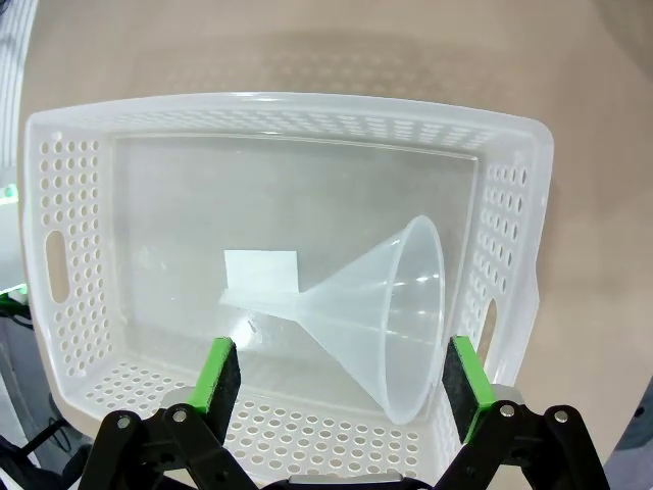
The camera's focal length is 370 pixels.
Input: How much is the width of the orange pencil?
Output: Not in the image
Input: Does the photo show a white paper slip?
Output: Yes
